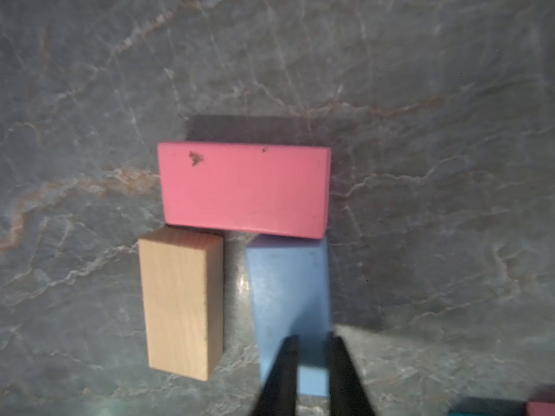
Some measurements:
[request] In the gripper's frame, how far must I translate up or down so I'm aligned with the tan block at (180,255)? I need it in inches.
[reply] up: 1.2 inches
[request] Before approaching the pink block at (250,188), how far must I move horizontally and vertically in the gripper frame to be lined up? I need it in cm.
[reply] left: 2.1 centimeters; up: 5.8 centimeters
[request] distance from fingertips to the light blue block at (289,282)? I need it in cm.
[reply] 3.1 centimeters
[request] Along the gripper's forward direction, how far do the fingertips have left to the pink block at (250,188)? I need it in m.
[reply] 0.017 meters
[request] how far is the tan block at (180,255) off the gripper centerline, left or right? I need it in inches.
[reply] left: 2.0 inches
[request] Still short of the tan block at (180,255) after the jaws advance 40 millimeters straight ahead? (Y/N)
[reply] N
